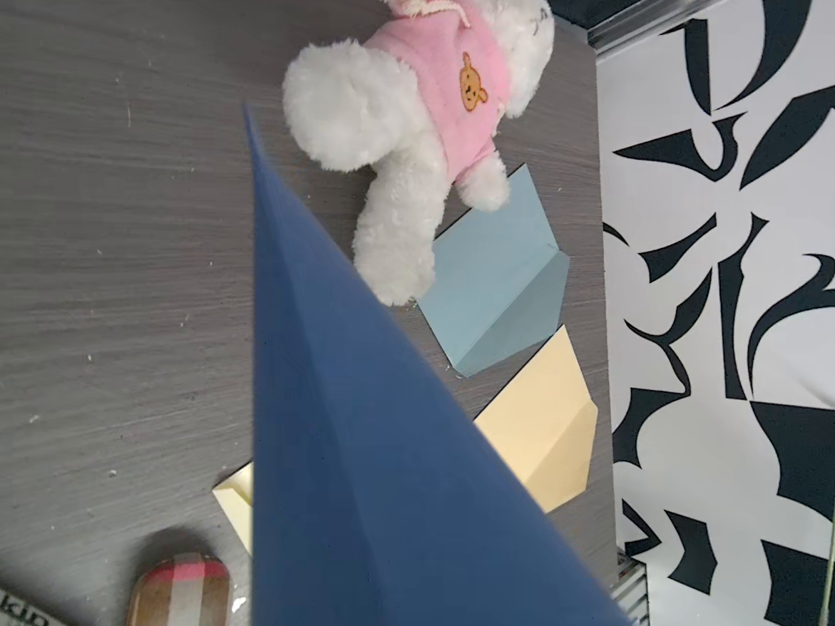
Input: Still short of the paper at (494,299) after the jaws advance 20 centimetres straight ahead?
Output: yes
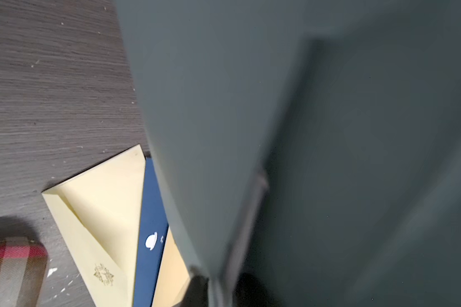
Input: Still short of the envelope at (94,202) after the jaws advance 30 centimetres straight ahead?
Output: no
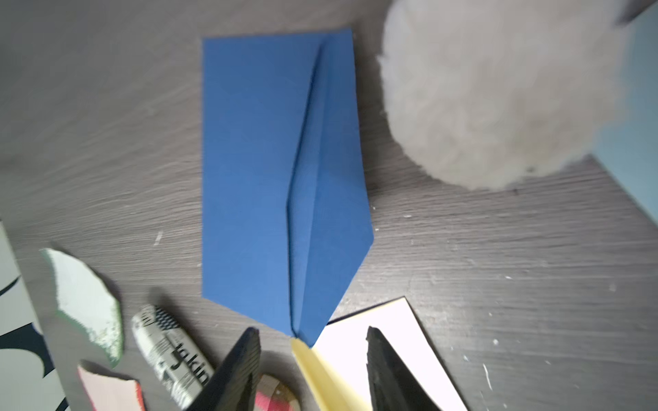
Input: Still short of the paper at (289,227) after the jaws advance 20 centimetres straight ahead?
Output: no
